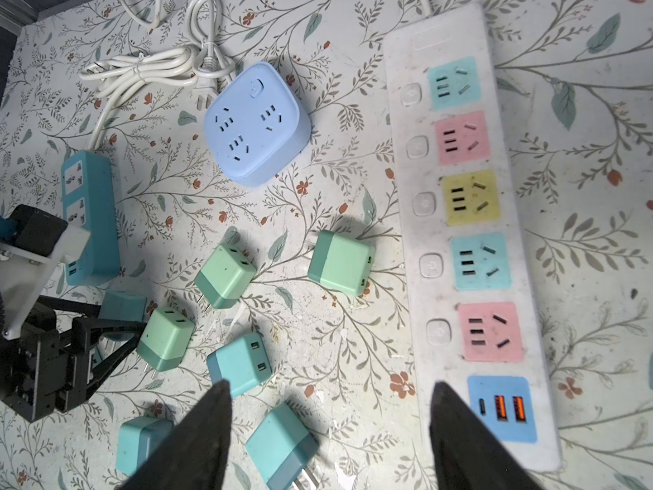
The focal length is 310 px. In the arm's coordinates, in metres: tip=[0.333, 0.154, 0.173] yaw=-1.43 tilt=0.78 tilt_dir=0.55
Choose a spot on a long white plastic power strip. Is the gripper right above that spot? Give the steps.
Long white plastic power strip: at (478, 343)
Spot straight below the gripper: (402, 338)
Gap right in the picture ≈ 0.053 m
Gap up in the picture ≈ 0.002 m
Picture right, in the arm's axes = (cos(yaw), sin(yaw)) = (cos(-1.43), sin(-1.43)) = (0.140, -0.990)
Picture up, in the arm's axes = (-sin(yaw), cos(yaw)) = (0.990, 0.140)
Move = gap right · picture right + gap up · picture up = 0.053 · (0.140, -0.990) + 0.002 · (0.990, 0.140) = (0.009, -0.052) m
New position = tip + move = (0.333, 0.154) + (0.009, -0.052) = (0.342, 0.102) m
Length of the move = √(0.009² + (-0.052)²) = 0.053 m
Lined up (within 0.02 m)? 0.053 ≥ 0.02, so no
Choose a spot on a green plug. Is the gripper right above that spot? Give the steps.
Green plug: at (342, 258)
Spot straight below the gripper: (402, 338)
Gap right in the picture ≈ -0.040 m
Gap up in the picture ≈ 0.058 m
Picture right, in the arm's axes = (cos(yaw), sin(yaw)) = (cos(-1.43), sin(-1.43)) = (0.140, -0.990)
Picture up, in the arm's axes = (-sin(yaw), cos(yaw)) = (0.990, 0.140)
Move = gap right · picture right + gap up · picture up = -0.040 · (0.140, -0.990) + 0.058 · (0.990, 0.140) = (0.052, 0.048) m
New position = tip + move = (0.333, 0.154) + (0.052, 0.048) = (0.385, 0.202) m
Length of the move = √(0.052² + 0.048²) = 0.071 m
Lined up (within 0.02 m)? 0.071 ≥ 0.02, so no
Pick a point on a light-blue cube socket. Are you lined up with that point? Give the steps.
Light-blue cube socket: at (257, 122)
Spot straight below the gripper: (402, 338)
Gap right in the picture ≈ -0.120 m
Gap up in the picture ≈ 0.184 m
Picture right, in the arm's axes = (cos(yaw), sin(yaw)) = (cos(-1.43), sin(-1.43)) = (0.140, -0.990)
Picture up, in the arm's axes = (-sin(yaw), cos(yaw)) = (0.990, 0.140)
Move = gap right · picture right + gap up · picture up = -0.120 · (0.140, -0.990) + 0.184 · (0.990, 0.140) = (0.165, 0.145) m
New position = tip + move = (0.333, 0.154) + (0.165, 0.145) = (0.498, 0.299) m
Length of the move = √(0.165² + 0.145²) = 0.220 m
Lined up (within 0.02 m)? 0.220 ≥ 0.02, so no
